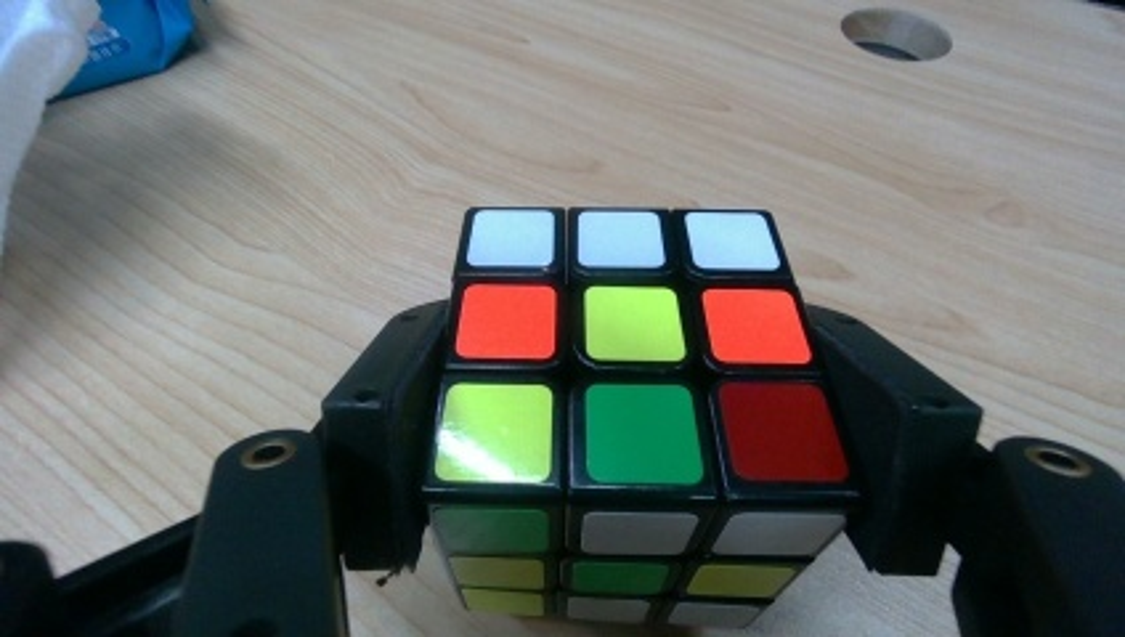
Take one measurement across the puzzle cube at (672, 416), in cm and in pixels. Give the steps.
Physical size ~ 5.4 cm
Edge pixels: (437, 414), (835, 419)
Apparent size = sqrt((835 - 437)**2 + (419 - 414)**2) = 398 px
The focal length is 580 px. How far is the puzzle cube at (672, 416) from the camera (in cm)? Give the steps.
Distance from the camera = focal length * physical size / apparent size = 580 * 5.4 / 398 = 7.9 cm
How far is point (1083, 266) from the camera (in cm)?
18.1
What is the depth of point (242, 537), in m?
0.05
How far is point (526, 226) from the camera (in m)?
0.10
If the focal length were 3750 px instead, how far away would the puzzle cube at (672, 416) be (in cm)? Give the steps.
Distance from the camera = focal length * physical size / apparent size = 3750 * 5.4 / 398 = 50.9 cm
